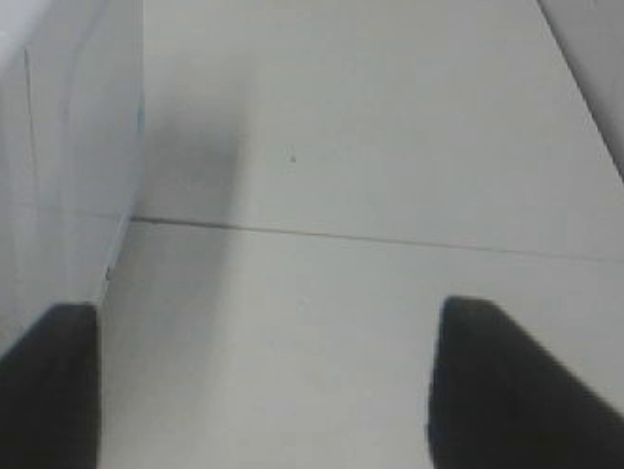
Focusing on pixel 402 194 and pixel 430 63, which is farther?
pixel 430 63

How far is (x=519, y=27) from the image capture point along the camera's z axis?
1.020 metres

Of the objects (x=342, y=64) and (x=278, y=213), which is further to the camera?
(x=342, y=64)

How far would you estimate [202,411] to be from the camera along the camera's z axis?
21.93 inches

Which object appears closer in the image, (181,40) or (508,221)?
(508,221)

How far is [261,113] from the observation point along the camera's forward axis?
83.2cm

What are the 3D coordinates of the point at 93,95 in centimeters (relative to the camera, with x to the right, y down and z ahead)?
(-11.9, -7.6, 50.5)

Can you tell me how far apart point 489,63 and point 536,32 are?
3.98 inches

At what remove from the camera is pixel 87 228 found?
52.5cm

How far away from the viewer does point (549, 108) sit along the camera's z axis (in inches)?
34.76

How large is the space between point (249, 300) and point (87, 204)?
0.514 feet

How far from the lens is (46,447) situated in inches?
3.71

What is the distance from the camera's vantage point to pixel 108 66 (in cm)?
53.4

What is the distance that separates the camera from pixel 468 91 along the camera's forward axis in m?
0.895

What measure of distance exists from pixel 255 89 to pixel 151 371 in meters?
0.363

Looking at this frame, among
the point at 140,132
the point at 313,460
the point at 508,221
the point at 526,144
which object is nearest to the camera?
the point at 313,460

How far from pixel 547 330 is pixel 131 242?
0.291 meters

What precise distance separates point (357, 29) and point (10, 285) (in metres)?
0.655

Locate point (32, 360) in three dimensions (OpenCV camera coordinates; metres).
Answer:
(-0.029, 0.013, 0.098)

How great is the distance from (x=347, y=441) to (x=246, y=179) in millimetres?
261

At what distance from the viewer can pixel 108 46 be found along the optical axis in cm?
52.9

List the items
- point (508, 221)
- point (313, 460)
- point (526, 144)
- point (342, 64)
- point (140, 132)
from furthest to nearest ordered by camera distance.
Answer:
point (342, 64)
point (526, 144)
point (508, 221)
point (140, 132)
point (313, 460)

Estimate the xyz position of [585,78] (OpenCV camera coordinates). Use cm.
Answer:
(26.1, -15.0, 90.7)
